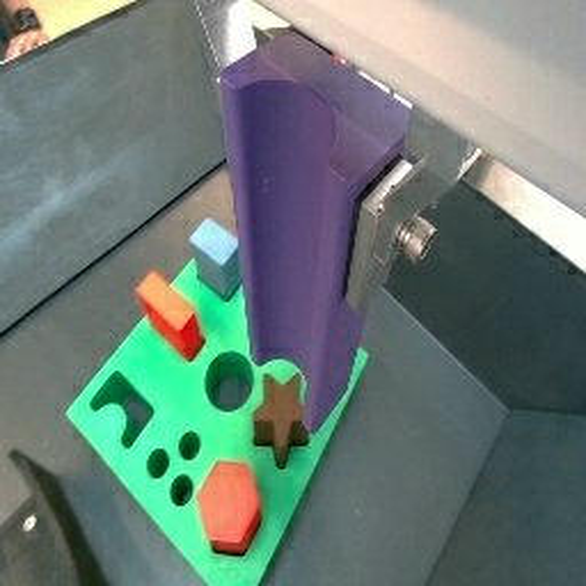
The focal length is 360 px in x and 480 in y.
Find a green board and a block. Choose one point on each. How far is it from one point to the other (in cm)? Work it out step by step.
Green board: pixel (175, 436), depth ≈ 35.4 cm
Block: pixel (168, 310), depth ≈ 35.8 cm
Difference across the image ≈ 9.4 cm
Depth difference = 35.8 - 35.4 = 0.4 cm
Total distance = sqrt(difference across the image^2 + depth difference^2) = sqrt(9.4^2 + 0.4^2) = 9.4 cm
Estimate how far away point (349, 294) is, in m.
0.14
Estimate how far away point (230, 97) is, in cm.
12.8
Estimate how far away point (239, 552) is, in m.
0.31
